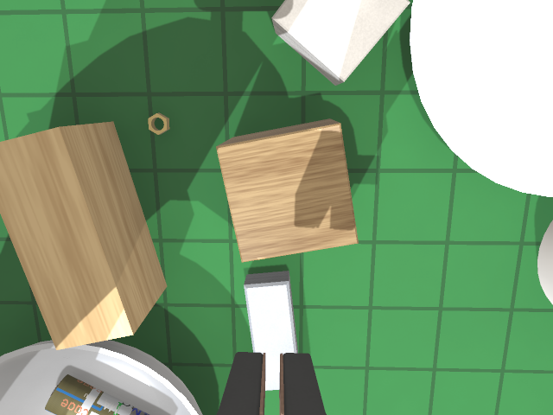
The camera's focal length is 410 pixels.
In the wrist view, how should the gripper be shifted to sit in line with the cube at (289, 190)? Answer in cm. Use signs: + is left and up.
-0.6, +5.2
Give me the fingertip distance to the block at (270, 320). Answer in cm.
8.8
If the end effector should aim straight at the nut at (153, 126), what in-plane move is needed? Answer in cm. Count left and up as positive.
+6.4, +7.6
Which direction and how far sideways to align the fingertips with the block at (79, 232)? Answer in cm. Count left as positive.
+8.5
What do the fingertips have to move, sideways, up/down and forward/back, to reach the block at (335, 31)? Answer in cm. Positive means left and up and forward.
-2.5, +11.6, +5.9
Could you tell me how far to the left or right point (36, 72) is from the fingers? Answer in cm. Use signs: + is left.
+12.4
